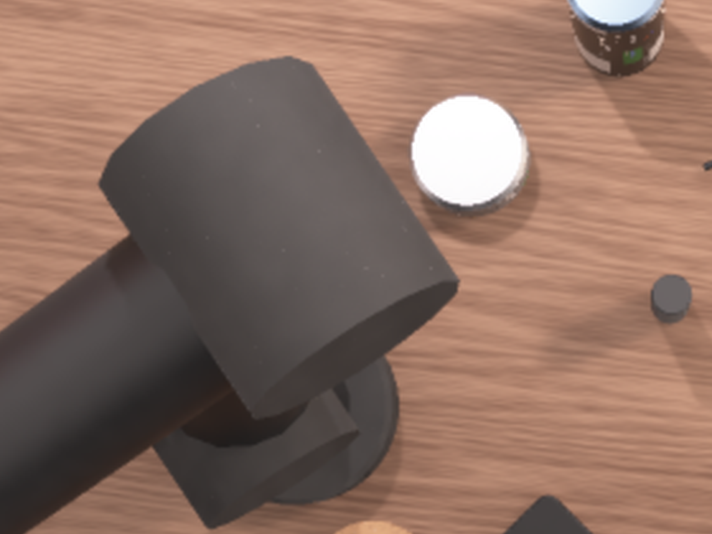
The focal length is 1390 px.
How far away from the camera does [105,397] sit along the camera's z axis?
631 millimetres

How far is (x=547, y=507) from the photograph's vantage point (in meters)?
0.991

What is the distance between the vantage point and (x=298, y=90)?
60.7cm

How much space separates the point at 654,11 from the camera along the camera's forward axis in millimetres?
906

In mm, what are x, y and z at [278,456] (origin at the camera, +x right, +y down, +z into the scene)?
(-43, 108, 809)

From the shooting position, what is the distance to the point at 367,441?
99.6cm

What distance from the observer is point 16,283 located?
1099 millimetres

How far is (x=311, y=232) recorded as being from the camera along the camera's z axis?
57.6 cm

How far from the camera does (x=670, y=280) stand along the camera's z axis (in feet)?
3.041

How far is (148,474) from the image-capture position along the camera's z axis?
106.2 centimetres
